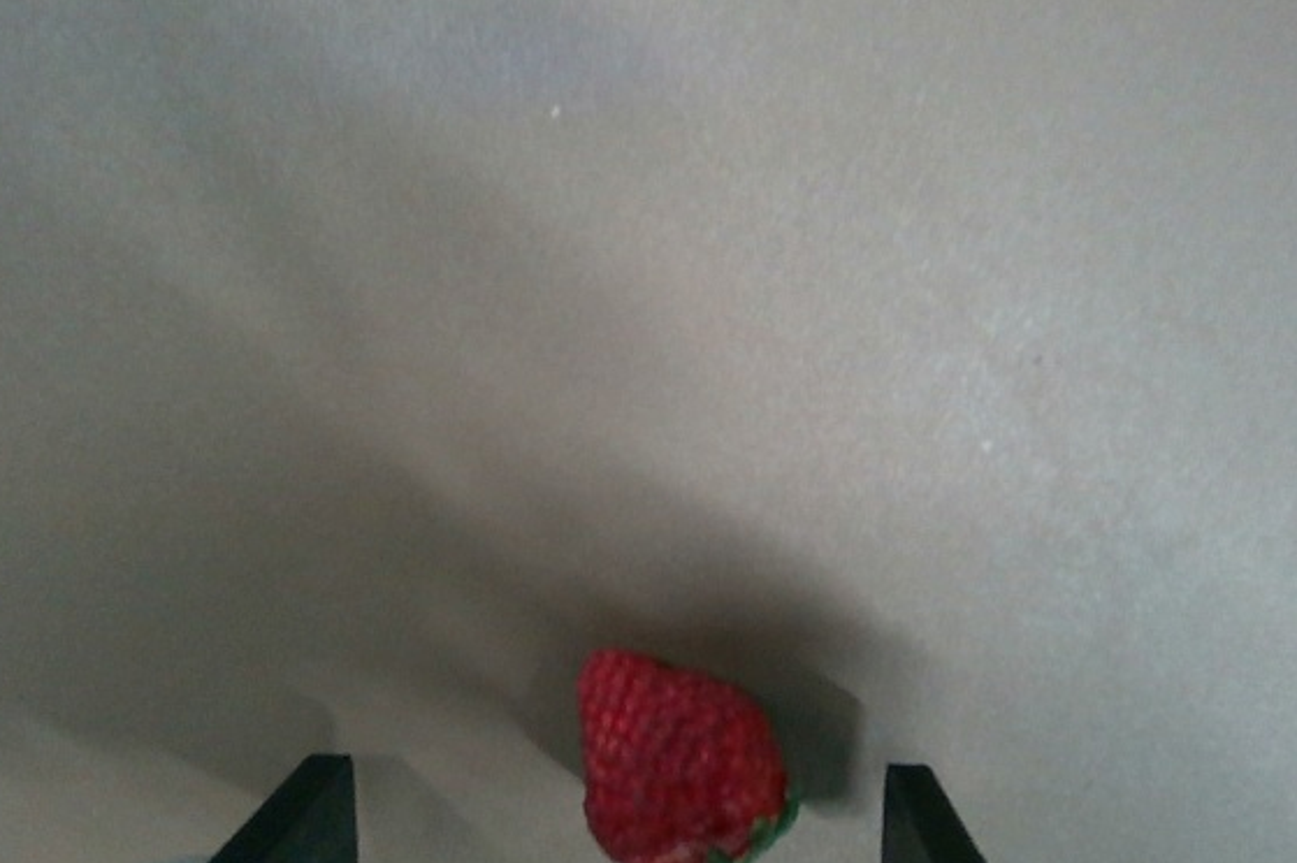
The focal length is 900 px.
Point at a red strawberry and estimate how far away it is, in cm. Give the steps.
Pixel: (687, 782)
Edges: (585, 776), (782, 764)
Apparent span = sqrt((782 - 585)^2 + (776 - 764)^2) = 197 px
True span: about 3.0 cm
Distance from the camera = focal length * true span / apparent span = 900 * 3.0 / 197 = 13.7 cm
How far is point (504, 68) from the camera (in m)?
0.123
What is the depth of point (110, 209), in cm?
12.6
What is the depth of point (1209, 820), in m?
0.158
